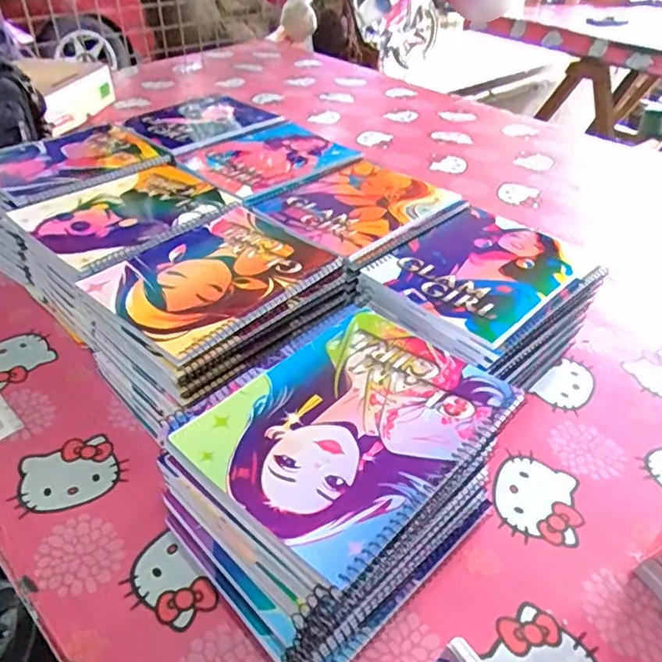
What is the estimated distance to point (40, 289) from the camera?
2.181 feet

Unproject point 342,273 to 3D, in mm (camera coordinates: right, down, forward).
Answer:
(11, -56, 560)

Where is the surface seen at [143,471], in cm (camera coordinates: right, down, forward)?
(-16.4, 12.3, 50.2)

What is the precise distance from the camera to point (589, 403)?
58.4 centimetres

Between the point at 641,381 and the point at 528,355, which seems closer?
the point at 528,355

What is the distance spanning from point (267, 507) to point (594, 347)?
0.465 meters

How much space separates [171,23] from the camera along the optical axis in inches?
64.79

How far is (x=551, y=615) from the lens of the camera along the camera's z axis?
1.370 ft

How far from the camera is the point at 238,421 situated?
0.379 metres

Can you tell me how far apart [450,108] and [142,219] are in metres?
0.909

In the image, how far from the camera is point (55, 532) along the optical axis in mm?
455

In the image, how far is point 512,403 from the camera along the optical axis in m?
0.404

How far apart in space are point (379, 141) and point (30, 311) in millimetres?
714

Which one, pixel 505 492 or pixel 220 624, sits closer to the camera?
pixel 220 624

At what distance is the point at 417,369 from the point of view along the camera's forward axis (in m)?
0.427

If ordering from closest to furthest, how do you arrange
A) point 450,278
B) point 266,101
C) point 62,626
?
point 62,626 < point 450,278 < point 266,101

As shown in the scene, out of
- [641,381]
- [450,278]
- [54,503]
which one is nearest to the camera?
[54,503]

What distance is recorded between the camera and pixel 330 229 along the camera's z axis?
605mm

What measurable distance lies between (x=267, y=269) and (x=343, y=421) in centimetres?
20.5

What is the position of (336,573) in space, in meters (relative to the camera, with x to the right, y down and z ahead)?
(0.003, 0.127, 0.301)

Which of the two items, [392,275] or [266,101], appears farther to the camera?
[266,101]

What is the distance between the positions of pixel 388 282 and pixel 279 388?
179mm

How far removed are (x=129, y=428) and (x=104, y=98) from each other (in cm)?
91.7
